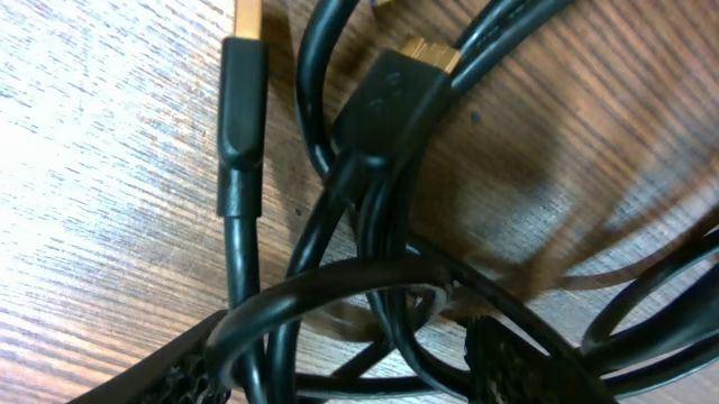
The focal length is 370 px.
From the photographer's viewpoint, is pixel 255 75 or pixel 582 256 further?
pixel 582 256

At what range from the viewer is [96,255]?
3.63 inches

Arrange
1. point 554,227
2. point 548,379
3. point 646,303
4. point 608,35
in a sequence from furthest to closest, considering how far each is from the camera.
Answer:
point 646,303
point 554,227
point 608,35
point 548,379

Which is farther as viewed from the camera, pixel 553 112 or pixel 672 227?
pixel 672 227

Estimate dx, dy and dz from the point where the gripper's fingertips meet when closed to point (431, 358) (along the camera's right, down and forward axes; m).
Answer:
(0.021, 0.010, 0.007)

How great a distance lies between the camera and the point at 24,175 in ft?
0.265

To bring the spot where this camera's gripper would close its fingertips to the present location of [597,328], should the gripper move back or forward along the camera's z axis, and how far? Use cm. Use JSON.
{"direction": "forward", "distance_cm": 2.0}

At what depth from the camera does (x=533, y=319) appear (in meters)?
0.105

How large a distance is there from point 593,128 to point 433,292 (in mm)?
60

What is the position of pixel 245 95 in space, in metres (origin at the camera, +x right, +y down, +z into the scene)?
(-0.020, -0.019, 0.063)

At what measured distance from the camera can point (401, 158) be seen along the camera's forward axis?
0.067 meters

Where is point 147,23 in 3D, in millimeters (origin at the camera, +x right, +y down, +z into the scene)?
(-42, -35, 71)

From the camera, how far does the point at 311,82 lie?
7.3 centimetres

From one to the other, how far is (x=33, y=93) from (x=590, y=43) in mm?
122

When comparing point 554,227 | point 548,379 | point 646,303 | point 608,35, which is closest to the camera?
point 548,379

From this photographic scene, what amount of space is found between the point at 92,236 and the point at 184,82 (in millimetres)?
47

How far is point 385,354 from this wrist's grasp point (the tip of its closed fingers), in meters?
0.025

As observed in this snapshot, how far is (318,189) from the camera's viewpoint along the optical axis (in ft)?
0.300

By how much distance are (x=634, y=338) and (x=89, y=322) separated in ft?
0.495

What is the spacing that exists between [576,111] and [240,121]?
81mm

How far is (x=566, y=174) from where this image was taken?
0.100 meters

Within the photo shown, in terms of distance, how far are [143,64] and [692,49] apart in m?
0.127

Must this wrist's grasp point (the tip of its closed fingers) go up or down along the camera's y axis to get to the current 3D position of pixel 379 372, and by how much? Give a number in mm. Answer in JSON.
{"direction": "down", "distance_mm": 25}

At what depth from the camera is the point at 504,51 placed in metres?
0.074

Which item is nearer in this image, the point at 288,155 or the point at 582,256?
the point at 288,155

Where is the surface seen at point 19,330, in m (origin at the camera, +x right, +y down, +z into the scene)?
(-0.094, 0.035, 0.100)

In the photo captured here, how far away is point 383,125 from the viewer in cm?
6.7
